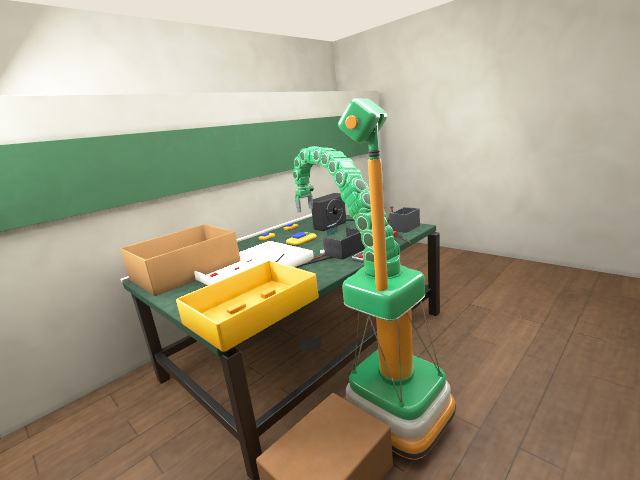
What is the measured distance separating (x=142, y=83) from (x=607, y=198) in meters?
4.182

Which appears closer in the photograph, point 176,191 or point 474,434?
point 474,434

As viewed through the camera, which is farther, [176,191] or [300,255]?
[176,191]

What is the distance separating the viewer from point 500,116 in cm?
344.6

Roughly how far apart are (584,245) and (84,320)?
418.9 centimetres

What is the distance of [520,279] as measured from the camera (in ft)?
10.739

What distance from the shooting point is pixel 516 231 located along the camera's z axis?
3656 millimetres

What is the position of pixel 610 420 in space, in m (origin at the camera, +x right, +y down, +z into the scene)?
(1.463, 0.909, 1.753)

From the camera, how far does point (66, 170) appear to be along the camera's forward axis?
2092 mm

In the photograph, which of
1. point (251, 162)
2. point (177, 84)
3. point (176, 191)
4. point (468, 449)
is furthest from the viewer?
point (177, 84)

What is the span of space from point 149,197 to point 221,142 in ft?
2.346

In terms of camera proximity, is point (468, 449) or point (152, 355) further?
point (152, 355)

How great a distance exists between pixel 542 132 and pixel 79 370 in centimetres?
423.1

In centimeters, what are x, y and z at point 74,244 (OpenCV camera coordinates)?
(-155.7, 2.9, 220.7)

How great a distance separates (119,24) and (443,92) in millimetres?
3112

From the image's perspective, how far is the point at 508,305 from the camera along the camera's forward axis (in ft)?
9.409

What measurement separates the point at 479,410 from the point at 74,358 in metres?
2.525

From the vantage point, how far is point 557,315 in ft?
8.726

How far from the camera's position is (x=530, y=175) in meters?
3.415

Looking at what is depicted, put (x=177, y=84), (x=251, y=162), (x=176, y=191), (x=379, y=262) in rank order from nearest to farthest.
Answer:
(x=379, y=262), (x=176, y=191), (x=251, y=162), (x=177, y=84)

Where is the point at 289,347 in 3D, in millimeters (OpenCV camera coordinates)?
(-231, 815, 2640)

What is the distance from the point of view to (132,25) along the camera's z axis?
9.533 feet

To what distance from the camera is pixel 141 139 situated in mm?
2363
